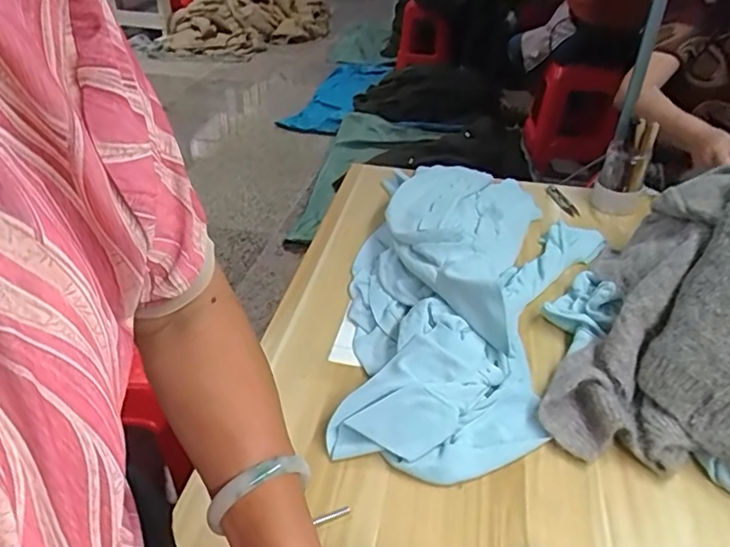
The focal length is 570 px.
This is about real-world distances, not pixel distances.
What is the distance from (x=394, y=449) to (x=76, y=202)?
1.422 feet

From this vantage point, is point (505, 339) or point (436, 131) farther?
point (436, 131)

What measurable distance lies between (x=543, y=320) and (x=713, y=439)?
257 mm

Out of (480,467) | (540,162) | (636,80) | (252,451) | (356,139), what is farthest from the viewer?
(356,139)

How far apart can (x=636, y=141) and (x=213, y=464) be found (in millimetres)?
923

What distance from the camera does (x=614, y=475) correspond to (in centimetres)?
59.1

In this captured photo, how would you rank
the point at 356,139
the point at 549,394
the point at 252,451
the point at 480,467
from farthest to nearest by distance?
the point at 356,139
the point at 549,394
the point at 480,467
the point at 252,451

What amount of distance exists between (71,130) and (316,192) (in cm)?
225.0

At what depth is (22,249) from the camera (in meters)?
0.213

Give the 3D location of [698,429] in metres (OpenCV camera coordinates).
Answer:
(0.348, 0.163, 0.590)

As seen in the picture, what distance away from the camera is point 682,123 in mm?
979

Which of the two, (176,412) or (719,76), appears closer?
(176,412)

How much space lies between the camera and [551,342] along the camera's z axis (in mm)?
764

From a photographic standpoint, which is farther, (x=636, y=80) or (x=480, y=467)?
(x=636, y=80)

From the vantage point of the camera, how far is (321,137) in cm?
287.6

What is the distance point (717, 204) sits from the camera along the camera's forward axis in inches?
27.47

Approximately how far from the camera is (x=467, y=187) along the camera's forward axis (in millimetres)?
1023

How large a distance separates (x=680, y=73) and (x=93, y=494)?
129.2 cm

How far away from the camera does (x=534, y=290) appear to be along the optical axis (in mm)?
824

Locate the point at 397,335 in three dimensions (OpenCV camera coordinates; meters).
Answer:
(0.042, 0.079, 0.727)

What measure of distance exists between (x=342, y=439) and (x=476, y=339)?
209 mm

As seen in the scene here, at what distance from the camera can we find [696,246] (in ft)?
2.239

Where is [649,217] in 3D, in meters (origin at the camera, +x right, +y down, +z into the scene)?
(0.452, -0.089, 0.899)
